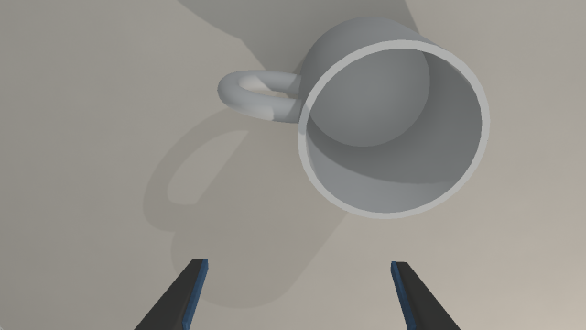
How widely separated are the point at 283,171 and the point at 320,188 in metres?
0.084

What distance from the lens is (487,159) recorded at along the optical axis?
0.253 metres

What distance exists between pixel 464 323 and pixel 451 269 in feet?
0.161

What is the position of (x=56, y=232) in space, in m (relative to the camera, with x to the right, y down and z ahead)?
(-0.153, 0.044, 0.279)

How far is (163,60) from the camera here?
0.761 ft

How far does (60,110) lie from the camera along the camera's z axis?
0.802 ft

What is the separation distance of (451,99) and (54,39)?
0.204 metres

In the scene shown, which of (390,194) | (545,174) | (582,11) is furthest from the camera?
(545,174)

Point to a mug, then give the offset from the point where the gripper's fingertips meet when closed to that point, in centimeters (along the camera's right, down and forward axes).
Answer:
(375, 116), offset (4.4, -6.3, 7.9)

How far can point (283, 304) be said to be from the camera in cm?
30.2

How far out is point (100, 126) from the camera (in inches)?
9.77

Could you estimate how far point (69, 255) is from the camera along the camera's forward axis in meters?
0.287

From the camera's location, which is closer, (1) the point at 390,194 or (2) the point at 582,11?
(1) the point at 390,194

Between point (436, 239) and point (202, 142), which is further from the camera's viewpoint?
point (436, 239)

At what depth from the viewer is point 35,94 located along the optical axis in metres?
0.241

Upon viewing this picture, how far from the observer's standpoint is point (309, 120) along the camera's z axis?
0.737 feet

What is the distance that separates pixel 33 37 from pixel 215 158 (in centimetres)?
11.4

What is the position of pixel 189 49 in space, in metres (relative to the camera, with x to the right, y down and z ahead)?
(-0.055, -0.061, 0.229)
